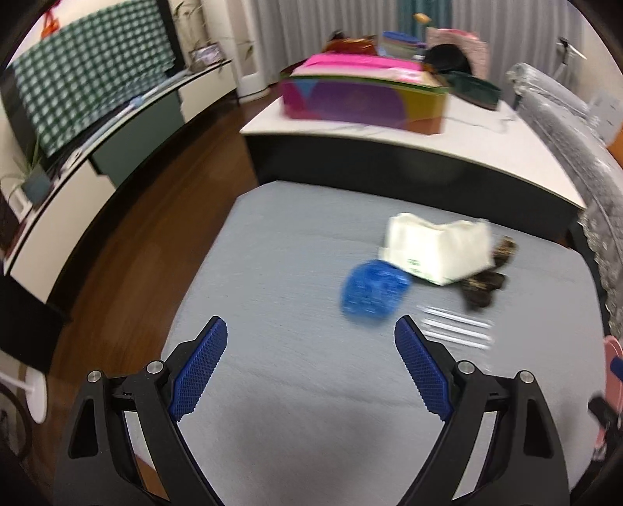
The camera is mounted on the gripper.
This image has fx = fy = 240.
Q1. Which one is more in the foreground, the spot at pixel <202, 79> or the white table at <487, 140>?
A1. The white table at <487, 140>

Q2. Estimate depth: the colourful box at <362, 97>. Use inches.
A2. 10.3 inches

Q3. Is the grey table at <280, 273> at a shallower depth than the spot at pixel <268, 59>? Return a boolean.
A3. True

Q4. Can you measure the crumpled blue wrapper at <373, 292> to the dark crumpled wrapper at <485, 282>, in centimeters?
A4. 13.6 centimeters

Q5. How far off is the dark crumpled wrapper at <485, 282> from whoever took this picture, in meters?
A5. 0.217 meters

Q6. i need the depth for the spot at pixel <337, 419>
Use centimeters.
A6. 18.9 centimeters

